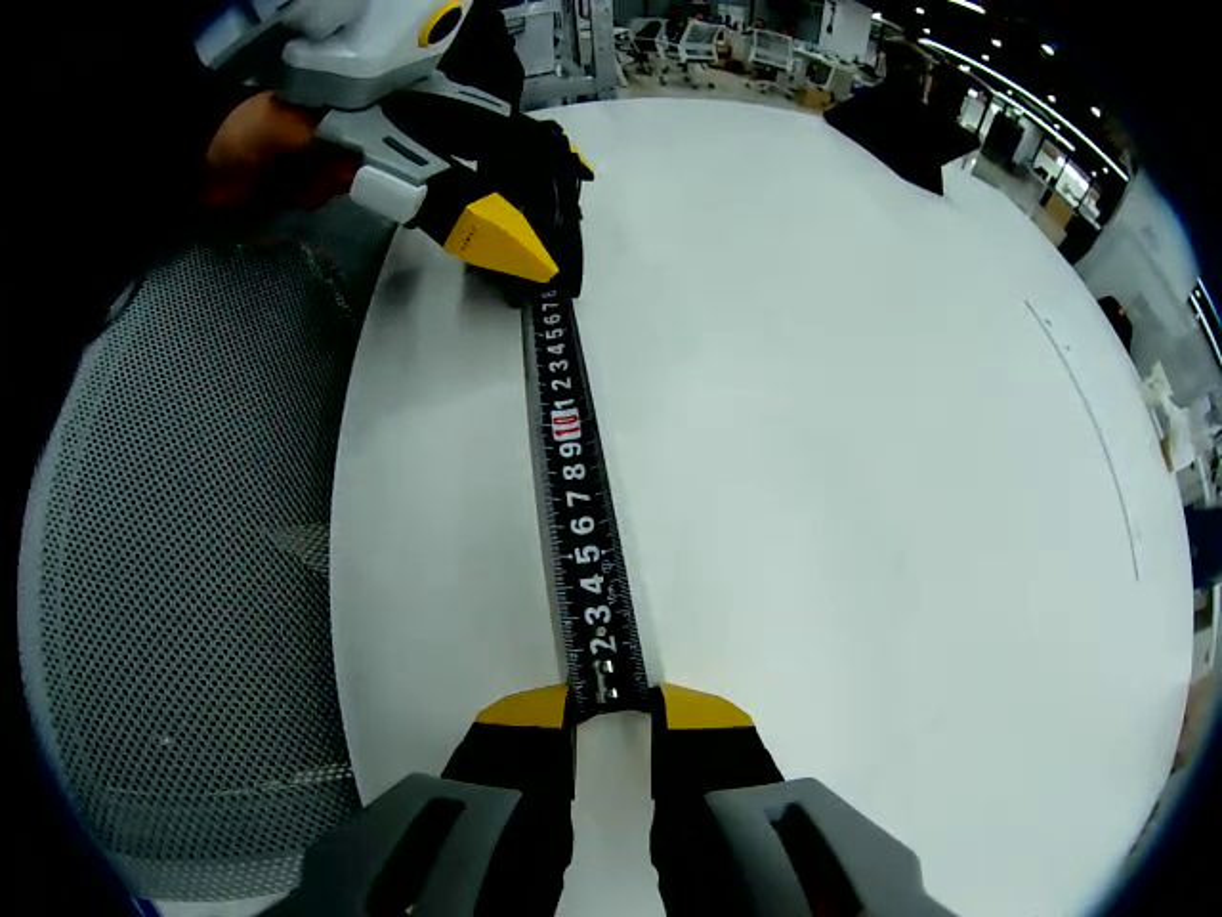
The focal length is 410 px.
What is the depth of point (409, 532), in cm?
14.5
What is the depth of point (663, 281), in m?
0.182
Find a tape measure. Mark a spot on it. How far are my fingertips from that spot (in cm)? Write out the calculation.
Where the fingertips would meet: pixel (626, 668), depth ≈ 12.5 cm
Tape measure: pixel (587, 572), depth ≈ 12.0 cm
Forward = object depth - fingertip depth = 12.0 - 12.5 = -0.5 cm
Right of the fingertips ≈ -1.2 cm
Down from the fingertips ≈ -3.5 cm
Total distance = √(forward² + right² + down²) = √((-0.5)² + (-1.2)² + (-3.5)²) = 3.7 cm
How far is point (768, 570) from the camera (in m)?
0.135
